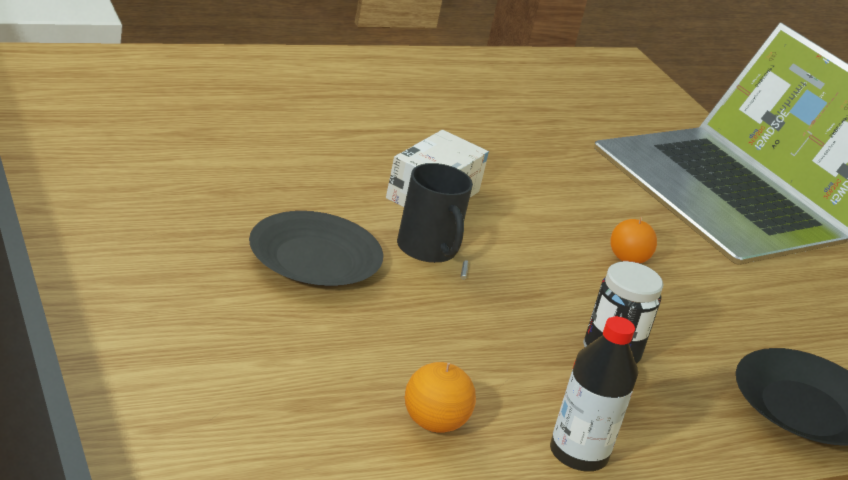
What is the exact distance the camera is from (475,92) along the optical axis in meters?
2.208

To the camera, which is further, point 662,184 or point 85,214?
point 662,184

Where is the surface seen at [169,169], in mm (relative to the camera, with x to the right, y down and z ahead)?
(-337, -93, 1823)

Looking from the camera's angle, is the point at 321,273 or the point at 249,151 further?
the point at 249,151

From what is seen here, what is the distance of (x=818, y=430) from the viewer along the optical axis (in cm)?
159.7

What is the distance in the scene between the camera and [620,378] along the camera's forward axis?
4.598 feet

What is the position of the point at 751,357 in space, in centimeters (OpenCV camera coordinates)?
(39.6, 14.2, 166.6)

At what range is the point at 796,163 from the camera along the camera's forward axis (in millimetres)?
2097

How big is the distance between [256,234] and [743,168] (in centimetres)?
83.0

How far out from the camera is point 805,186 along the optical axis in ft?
6.807

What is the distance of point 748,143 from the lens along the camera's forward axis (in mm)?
2162

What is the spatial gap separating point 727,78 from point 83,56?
2989 millimetres

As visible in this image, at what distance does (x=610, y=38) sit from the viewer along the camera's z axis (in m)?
4.715

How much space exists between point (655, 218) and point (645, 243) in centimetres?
16.3

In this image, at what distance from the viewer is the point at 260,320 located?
1578 mm

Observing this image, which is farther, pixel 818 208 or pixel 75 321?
pixel 818 208

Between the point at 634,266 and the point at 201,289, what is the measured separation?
0.508 m

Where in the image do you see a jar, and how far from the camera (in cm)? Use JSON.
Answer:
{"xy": [628, 301], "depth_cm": 158.3}
